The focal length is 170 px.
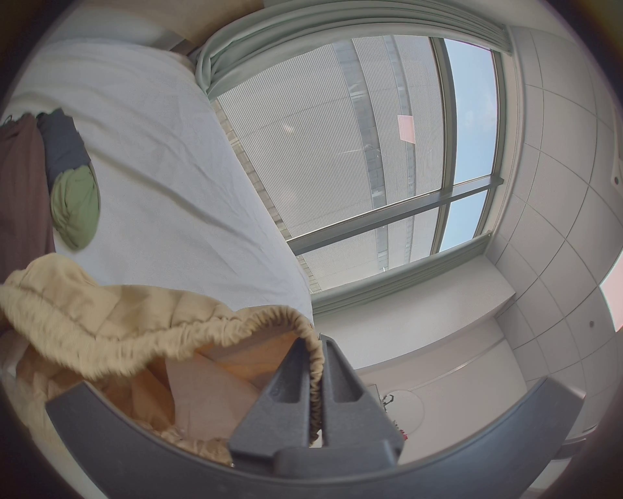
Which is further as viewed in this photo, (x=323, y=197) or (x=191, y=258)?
(x=323, y=197)

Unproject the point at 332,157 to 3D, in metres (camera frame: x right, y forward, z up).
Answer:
(0.157, 1.136, 0.672)

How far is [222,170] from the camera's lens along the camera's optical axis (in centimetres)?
67.4

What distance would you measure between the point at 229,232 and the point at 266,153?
0.743 metres

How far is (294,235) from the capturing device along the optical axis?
1.555 m

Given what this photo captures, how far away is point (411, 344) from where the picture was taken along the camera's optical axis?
1612 millimetres

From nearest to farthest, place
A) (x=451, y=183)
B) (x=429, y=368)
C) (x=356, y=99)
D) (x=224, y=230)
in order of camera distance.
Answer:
(x=224, y=230), (x=356, y=99), (x=451, y=183), (x=429, y=368)

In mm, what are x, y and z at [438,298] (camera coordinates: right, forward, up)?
(1649, 1811, -638)

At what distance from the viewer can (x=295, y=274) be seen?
1342 mm

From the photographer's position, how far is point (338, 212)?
1.459 metres

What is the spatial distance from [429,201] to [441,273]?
1.199 metres

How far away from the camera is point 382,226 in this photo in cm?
150.7

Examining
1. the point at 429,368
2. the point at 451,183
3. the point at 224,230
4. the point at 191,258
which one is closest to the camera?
the point at 191,258

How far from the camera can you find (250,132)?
933mm

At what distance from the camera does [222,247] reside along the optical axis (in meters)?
0.541

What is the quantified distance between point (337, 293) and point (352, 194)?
1.096m

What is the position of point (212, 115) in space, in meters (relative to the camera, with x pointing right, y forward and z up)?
(-0.530, 0.665, 0.717)

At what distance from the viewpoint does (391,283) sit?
74.67 inches

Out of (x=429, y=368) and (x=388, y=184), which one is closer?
(x=388, y=184)

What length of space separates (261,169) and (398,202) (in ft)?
4.083

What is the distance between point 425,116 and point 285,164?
118.1cm

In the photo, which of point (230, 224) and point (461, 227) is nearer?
point (230, 224)

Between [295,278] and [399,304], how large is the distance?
1491 mm
